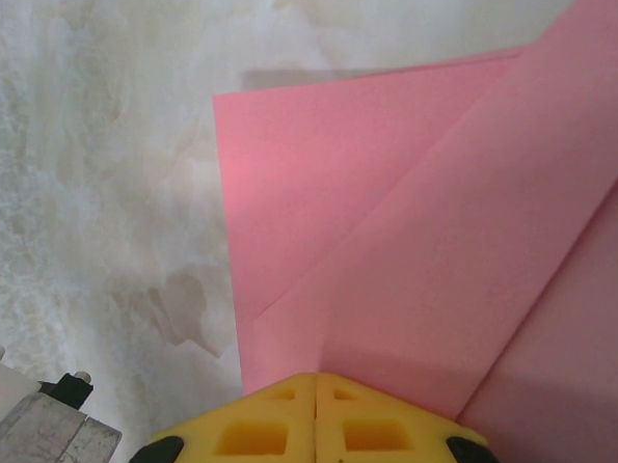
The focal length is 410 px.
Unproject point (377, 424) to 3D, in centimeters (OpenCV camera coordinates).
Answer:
(1.2, 3.3, 6.9)

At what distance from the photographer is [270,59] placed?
0.094 m

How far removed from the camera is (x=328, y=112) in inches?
3.28

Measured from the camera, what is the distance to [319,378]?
0.085m

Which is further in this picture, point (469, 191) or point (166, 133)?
point (166, 133)

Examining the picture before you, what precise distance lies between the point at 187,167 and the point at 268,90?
4.3 centimetres

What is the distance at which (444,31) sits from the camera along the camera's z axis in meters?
0.067

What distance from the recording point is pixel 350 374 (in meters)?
0.087

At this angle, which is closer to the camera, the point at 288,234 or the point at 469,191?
the point at 469,191

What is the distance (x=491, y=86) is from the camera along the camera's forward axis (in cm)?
6.2

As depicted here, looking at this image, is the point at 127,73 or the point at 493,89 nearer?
the point at 493,89

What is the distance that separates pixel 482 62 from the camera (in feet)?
0.207

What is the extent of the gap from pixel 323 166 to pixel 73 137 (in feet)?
0.503

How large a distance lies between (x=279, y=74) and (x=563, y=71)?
0.057 meters

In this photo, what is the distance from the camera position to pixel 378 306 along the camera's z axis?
0.263ft

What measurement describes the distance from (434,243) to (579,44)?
0.115ft

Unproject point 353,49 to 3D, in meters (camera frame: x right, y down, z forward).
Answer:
(0.009, -0.035, 0.079)

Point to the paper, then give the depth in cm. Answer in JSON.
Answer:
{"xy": [420, 246], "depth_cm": 7.3}
